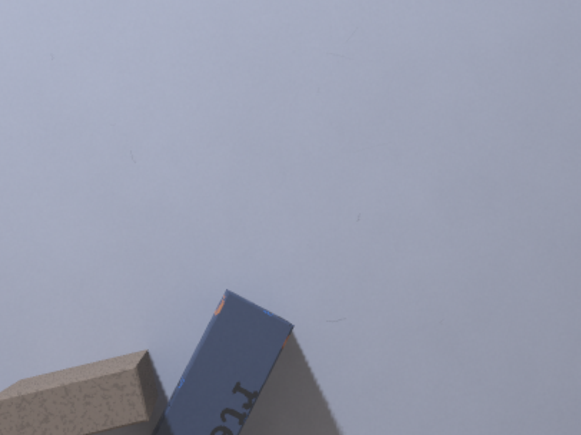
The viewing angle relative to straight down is 4 degrees.
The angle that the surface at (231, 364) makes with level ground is 0 degrees.
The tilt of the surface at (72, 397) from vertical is 90 degrees.
